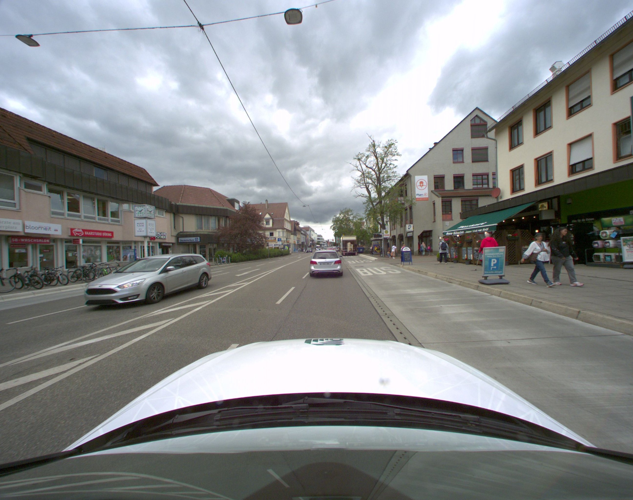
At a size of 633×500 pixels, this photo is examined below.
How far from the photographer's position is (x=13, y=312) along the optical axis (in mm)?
6914

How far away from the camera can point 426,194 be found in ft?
94.2

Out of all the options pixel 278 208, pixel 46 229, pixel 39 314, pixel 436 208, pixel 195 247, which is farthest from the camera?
pixel 278 208

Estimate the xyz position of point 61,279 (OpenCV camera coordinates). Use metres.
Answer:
(-14.33, 1.66, 13.07)

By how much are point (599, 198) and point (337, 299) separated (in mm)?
13622

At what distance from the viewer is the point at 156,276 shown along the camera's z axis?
7410 millimetres

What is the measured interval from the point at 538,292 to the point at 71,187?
2945cm

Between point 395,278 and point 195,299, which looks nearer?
point 195,299

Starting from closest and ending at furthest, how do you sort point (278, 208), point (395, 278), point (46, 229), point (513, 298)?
1. point (513, 298)
2. point (395, 278)
3. point (46, 229)
4. point (278, 208)

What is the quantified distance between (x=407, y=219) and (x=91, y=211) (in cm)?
3438

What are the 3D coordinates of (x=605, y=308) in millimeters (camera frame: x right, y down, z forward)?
(5160, 1083, 4300)

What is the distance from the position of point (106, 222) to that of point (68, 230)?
365cm

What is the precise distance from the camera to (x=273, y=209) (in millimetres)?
69947

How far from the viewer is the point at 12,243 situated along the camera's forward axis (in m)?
15.8

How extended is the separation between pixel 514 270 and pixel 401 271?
4.95 metres

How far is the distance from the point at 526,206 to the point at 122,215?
3375cm

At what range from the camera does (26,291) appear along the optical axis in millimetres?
11467

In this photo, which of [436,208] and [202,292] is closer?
[202,292]

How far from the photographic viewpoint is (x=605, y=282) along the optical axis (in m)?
6.60

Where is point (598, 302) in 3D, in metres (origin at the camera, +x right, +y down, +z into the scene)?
(5.48, 1.06, 4.68)

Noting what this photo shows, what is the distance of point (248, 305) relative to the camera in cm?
650

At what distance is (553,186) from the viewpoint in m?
10.9

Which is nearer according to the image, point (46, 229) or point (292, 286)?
point (292, 286)
